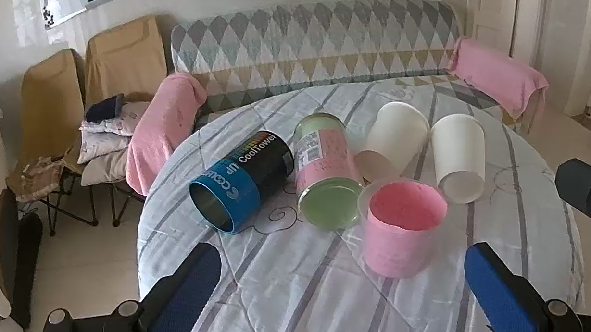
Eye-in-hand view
<question>Please compute the straight-line distance between the blue-and-black CoolTowel can at (231,191) and the small pink cup at (407,213). Report lengths in cm.</question>
<answer>15.9 cm</answer>
<question>The blue-and-black CoolTowel can — depth in cm?</question>
<answer>26.1 cm</answer>
<question>Can u tell how long the small pink cup is
Report lengths in cm.</question>
<answer>8.3 cm</answer>
